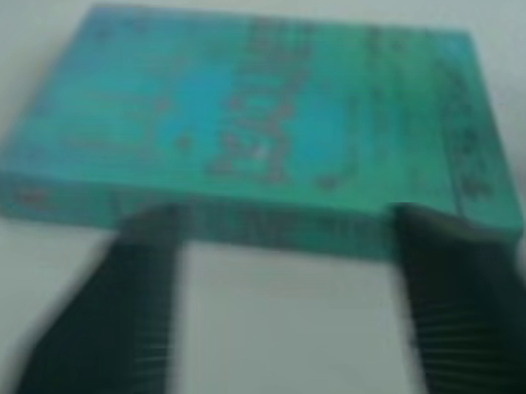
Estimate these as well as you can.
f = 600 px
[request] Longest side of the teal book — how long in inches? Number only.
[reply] 9.7
